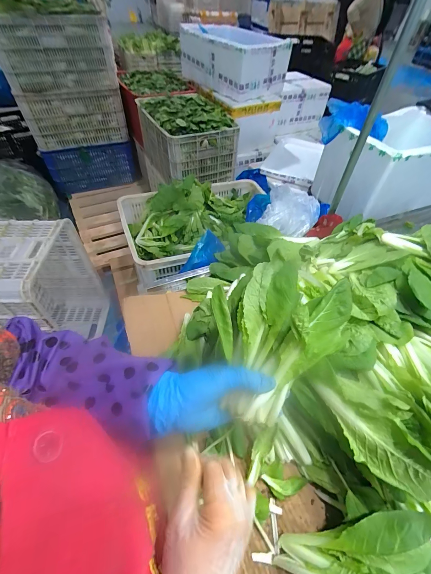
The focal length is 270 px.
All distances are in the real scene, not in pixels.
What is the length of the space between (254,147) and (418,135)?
109.6cm

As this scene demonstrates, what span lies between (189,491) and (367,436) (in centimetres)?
23.3

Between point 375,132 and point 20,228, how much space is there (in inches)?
55.67

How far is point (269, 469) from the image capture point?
0.401 metres

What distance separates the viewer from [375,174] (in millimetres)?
923

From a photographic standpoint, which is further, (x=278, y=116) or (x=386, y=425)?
(x=278, y=116)

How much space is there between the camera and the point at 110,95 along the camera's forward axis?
1.598 meters

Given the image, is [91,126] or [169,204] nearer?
[169,204]

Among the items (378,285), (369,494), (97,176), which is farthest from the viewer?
(97,176)

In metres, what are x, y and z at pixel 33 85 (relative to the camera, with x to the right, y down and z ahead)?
(-0.909, -1.008, 1.413)

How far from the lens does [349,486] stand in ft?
1.174

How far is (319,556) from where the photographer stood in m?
0.315

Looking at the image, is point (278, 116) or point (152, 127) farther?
point (278, 116)

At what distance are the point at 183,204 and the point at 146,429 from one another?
844mm

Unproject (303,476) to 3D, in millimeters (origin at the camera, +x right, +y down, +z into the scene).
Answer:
(135, 291, 388)

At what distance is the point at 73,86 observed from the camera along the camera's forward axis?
1528mm

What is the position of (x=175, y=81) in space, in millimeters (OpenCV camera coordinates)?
(-242, -1285, 1735)

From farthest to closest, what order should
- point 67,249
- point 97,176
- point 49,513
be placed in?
point 97,176 → point 67,249 → point 49,513

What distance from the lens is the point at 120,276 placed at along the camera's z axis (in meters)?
1.263

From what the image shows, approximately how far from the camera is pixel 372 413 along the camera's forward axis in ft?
1.051

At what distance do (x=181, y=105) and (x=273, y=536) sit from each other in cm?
170.6

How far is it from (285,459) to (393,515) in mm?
142

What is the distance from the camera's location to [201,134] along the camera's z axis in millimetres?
1335
